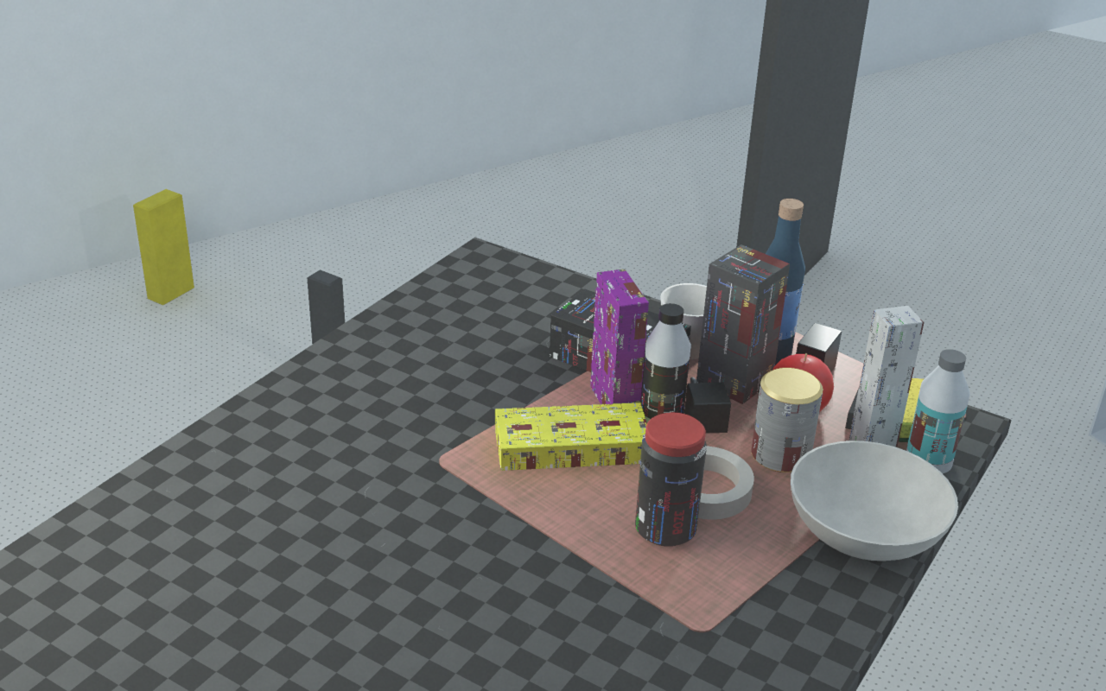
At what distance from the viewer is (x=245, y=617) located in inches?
54.42

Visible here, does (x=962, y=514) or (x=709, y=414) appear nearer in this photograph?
(x=709, y=414)

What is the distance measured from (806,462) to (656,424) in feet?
0.707

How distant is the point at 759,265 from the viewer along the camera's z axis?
1.673m

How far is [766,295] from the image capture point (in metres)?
1.664

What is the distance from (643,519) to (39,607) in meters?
0.653

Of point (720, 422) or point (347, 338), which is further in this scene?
point (347, 338)

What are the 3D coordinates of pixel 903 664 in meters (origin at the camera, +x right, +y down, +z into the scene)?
(0.669, 0.610, 2.521)

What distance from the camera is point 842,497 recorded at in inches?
61.59

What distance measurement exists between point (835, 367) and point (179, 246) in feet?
7.231

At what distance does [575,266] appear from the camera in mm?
3784

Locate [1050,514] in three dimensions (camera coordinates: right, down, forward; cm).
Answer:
(109.8, 37.3, 291.5)

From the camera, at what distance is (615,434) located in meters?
1.610

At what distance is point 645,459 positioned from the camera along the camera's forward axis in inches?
56.90

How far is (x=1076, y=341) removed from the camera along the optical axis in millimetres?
3528

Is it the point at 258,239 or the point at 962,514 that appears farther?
the point at 258,239

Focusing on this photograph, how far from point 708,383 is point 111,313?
2.263m
